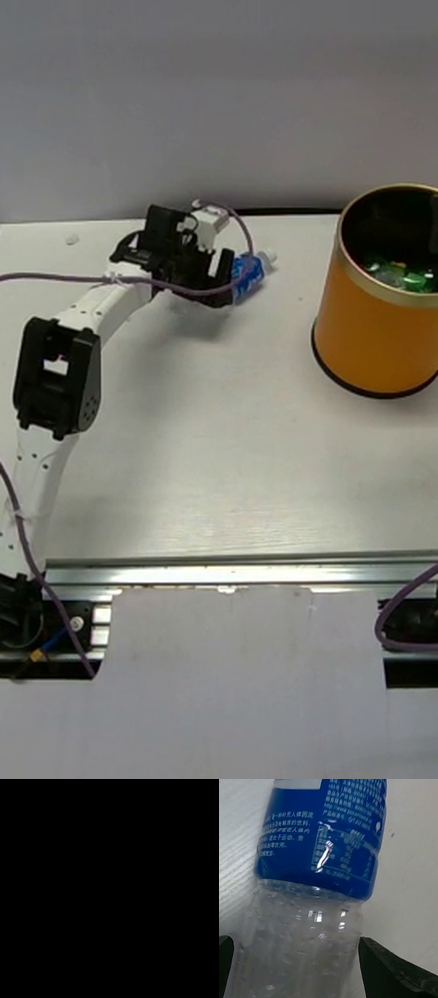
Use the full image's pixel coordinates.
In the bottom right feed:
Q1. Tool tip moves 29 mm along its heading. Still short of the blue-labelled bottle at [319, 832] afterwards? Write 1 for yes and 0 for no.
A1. 0

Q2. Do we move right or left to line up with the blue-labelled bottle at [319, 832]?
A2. right

